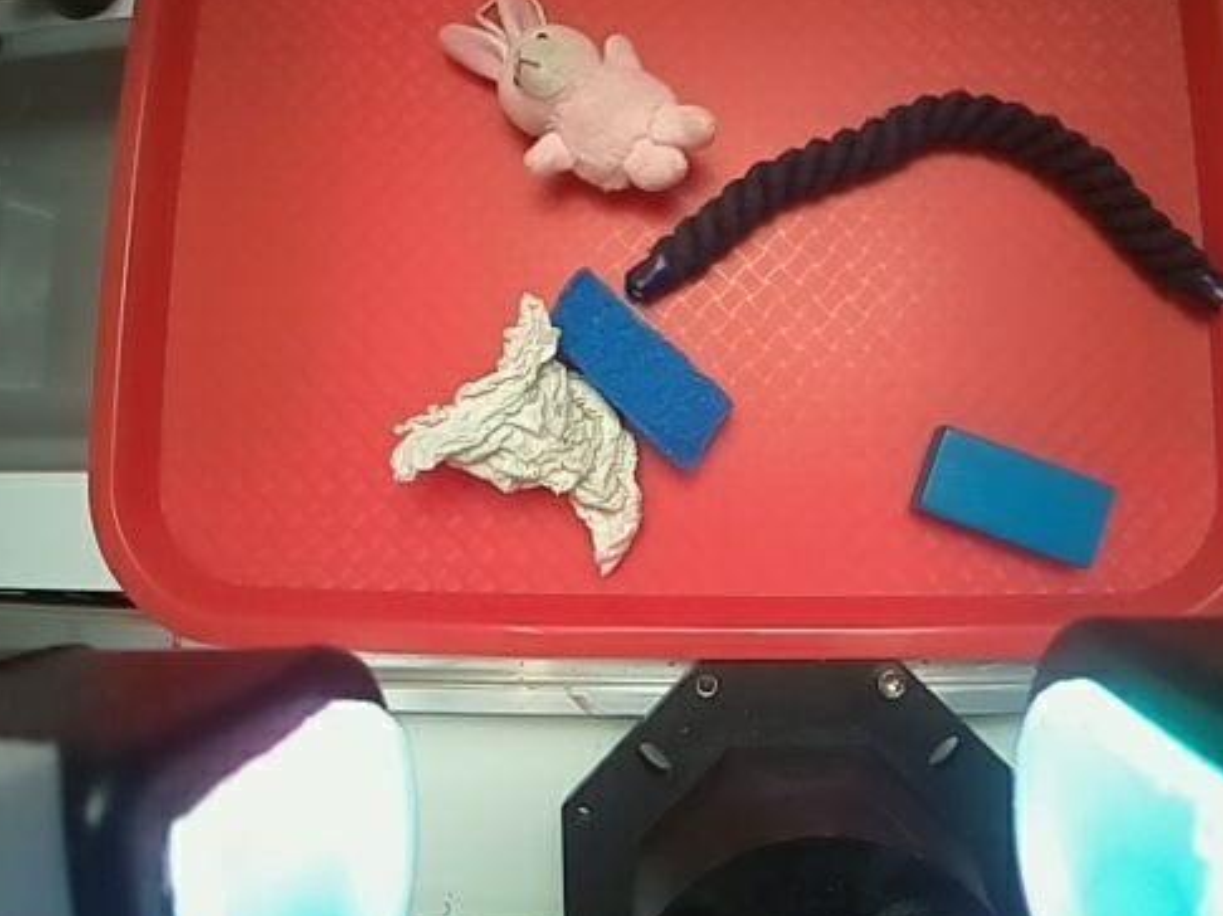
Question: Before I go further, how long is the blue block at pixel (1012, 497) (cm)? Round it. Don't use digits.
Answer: seven centimetres

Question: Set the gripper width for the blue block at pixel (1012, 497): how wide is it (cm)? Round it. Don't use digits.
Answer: three centimetres

